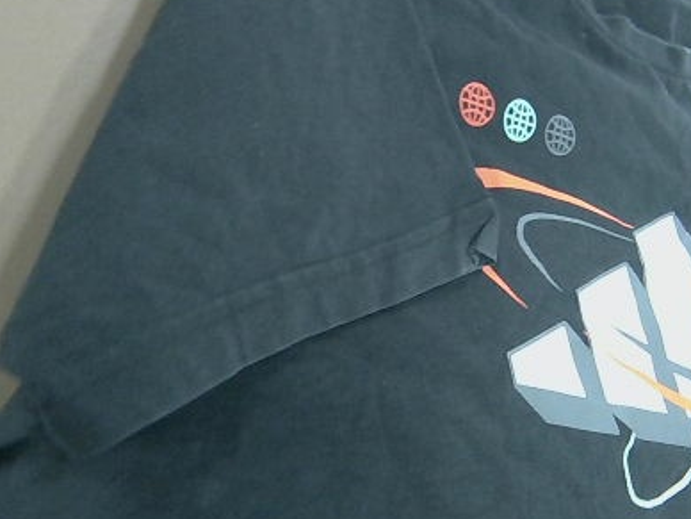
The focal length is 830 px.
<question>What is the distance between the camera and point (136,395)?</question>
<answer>238mm</answer>
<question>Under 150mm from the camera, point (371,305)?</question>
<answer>no</answer>
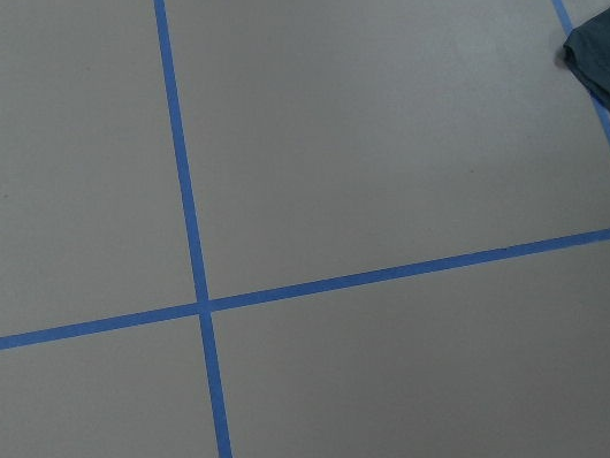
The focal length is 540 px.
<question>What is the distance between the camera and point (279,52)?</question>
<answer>523mm</answer>
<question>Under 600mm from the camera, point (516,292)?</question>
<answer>yes</answer>
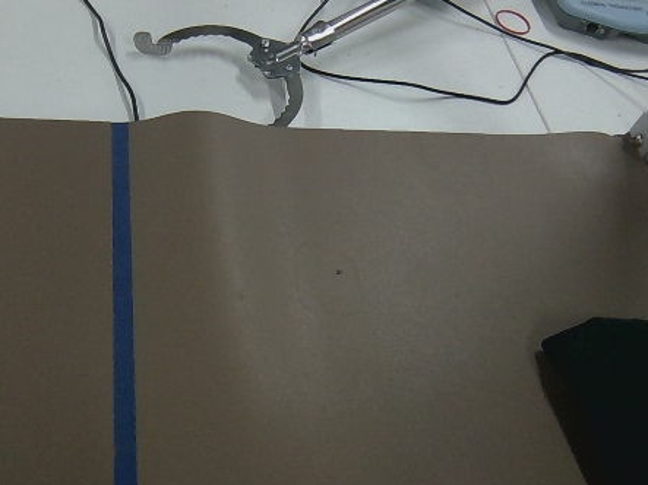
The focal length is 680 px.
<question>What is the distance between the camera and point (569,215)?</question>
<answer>462mm</answer>
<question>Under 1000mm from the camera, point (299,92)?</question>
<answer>yes</answer>
